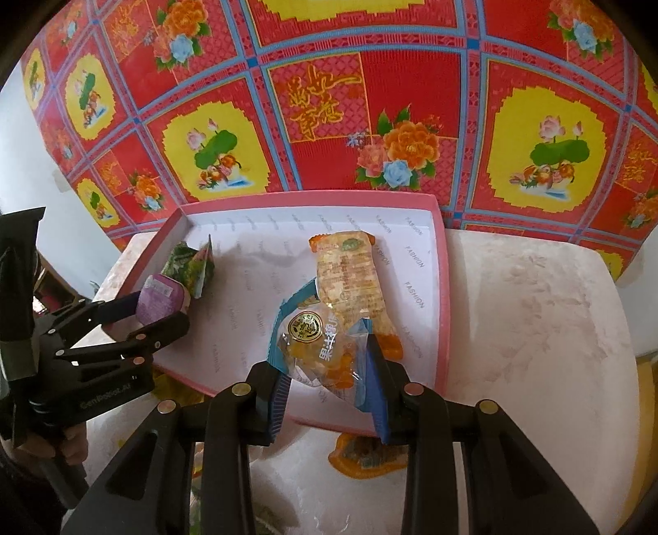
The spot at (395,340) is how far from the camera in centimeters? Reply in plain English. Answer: Around 14 centimetres.
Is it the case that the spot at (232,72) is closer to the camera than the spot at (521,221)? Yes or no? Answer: Yes
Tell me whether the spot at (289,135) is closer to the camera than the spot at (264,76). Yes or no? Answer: No
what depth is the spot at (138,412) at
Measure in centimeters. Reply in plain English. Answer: I'd estimate 14 centimetres.
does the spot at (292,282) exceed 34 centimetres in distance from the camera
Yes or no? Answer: No
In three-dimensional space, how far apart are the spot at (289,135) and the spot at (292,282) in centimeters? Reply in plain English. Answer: Close to 12 centimetres.
